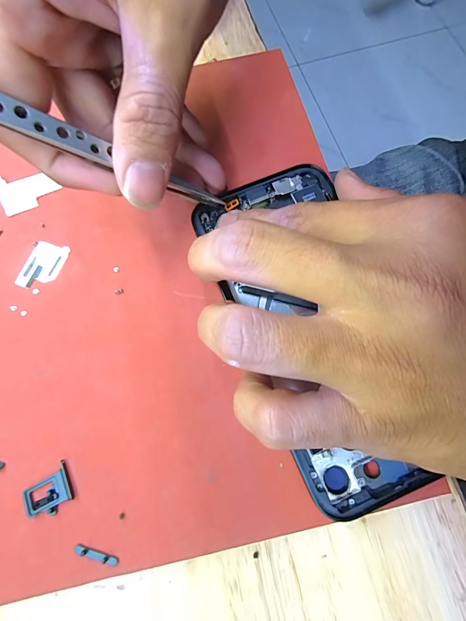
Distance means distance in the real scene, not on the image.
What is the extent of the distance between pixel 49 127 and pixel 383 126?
48.91 inches

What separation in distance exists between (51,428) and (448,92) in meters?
1.49

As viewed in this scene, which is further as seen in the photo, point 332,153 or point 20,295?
point 332,153

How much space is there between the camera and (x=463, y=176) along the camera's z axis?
31.4 cm

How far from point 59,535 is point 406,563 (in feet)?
0.44

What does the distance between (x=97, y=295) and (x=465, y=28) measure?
1.69m

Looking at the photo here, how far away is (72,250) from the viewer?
0.512 feet

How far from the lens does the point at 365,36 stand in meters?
1.16

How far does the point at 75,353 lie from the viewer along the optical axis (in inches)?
5.56

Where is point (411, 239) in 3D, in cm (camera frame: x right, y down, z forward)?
(4.7, -1.9, 8.3)

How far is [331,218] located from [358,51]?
4.731 feet

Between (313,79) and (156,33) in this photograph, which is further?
(313,79)

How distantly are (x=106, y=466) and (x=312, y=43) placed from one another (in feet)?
5.18

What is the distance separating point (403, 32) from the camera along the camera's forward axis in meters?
1.13

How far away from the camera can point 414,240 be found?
8.2 centimetres

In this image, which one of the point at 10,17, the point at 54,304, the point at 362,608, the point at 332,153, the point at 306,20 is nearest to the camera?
the point at 10,17

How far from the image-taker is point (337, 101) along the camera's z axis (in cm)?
106.1

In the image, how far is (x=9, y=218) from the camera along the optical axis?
16.1 centimetres

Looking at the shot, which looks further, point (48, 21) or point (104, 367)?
point (104, 367)

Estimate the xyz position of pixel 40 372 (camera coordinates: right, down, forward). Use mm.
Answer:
(-86, 28, 139)

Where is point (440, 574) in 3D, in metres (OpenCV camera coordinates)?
(0.079, 0.100, 0.118)

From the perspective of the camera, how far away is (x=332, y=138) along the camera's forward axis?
1051mm

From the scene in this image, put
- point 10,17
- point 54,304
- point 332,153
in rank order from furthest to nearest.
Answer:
point 332,153, point 54,304, point 10,17
